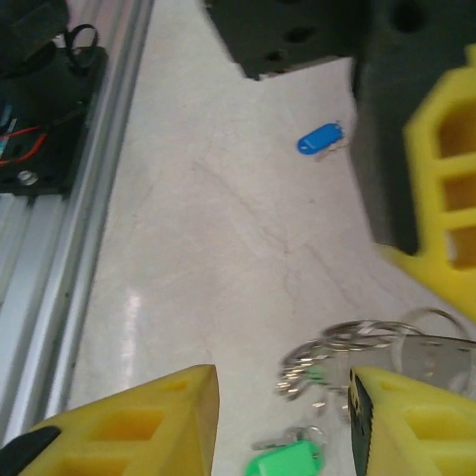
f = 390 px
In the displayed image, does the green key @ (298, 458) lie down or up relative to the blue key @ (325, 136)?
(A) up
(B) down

(B)

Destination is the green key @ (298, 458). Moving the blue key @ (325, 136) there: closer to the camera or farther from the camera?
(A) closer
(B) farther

(A)

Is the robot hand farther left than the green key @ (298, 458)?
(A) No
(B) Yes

(B)

